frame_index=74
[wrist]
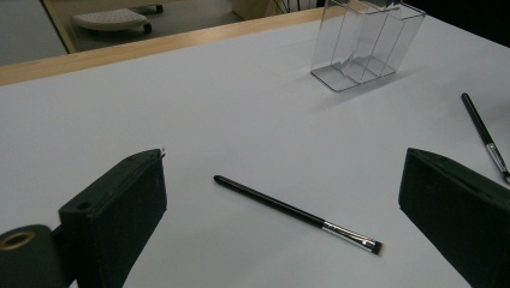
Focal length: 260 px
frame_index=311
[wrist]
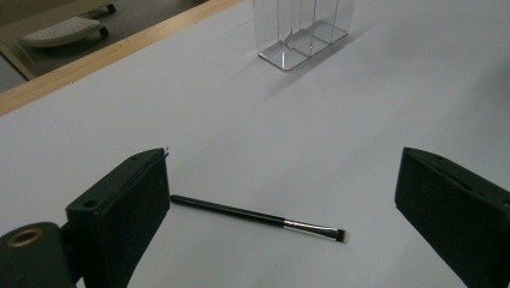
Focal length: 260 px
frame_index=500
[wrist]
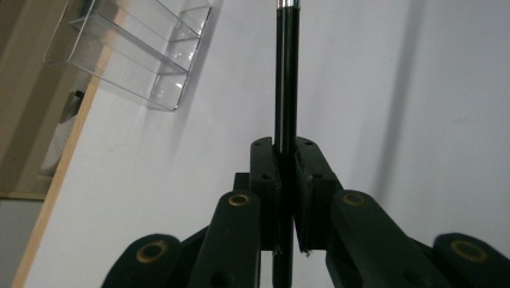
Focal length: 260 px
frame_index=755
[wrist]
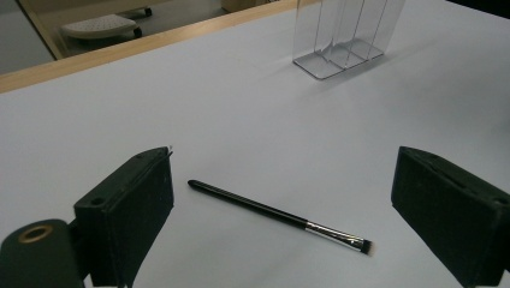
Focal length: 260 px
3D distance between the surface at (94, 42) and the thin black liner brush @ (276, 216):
191.5 cm
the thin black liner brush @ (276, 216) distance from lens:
19.9 cm
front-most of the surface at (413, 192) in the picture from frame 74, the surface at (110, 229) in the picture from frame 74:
the surface at (110, 229) in the picture from frame 74
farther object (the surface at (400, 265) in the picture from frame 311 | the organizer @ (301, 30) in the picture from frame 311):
the organizer @ (301, 30) in the picture from frame 311
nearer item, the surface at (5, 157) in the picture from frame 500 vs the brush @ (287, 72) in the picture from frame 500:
the brush @ (287, 72) in the picture from frame 500
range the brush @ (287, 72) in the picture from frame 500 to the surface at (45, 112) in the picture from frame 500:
149.7 cm
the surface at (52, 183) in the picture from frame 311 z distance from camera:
25.1 cm
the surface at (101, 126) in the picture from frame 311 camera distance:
29.4 cm
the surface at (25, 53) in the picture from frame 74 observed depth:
110.7 cm
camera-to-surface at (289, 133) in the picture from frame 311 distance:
26.5 cm
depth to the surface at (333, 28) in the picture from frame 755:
27.5 cm
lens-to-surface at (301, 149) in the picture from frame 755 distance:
24.8 cm
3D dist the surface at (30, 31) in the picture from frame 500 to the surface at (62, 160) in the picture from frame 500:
108.9 cm
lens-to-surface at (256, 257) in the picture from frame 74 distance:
19.2 cm
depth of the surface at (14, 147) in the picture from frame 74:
25.0 cm
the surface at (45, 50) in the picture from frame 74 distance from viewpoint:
114.0 cm
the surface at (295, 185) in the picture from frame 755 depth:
22.1 cm
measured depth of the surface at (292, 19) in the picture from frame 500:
7.6 cm
